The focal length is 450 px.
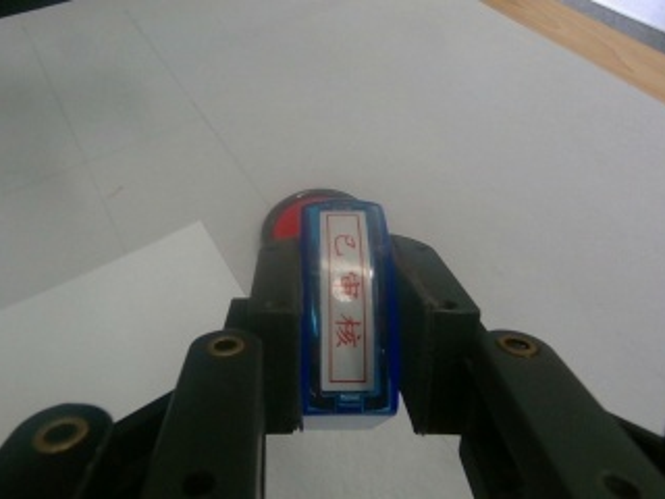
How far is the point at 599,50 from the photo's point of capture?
42.4cm

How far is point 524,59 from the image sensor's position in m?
0.388

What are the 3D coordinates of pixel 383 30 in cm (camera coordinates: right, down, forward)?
(4.5, -19.8, 41.0)

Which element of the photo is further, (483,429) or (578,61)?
(578,61)

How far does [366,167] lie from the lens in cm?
30.9

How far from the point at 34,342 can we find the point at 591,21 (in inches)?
21.40

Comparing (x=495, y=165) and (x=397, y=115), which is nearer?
(x=495, y=165)

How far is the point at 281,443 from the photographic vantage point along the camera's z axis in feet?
0.669

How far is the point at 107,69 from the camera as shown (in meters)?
0.372

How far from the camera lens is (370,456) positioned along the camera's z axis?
20.2 cm

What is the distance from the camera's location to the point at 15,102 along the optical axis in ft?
1.133

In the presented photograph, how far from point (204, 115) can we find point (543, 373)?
1.067 feet

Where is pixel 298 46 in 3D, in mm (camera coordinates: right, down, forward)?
(-31, -178, 393)

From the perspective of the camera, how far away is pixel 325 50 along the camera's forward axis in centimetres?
39.1

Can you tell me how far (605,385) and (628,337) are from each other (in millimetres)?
33

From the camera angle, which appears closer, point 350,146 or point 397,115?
point 350,146

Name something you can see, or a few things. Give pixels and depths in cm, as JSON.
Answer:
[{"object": "blue stamp", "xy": [346, 304], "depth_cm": 8.8}]
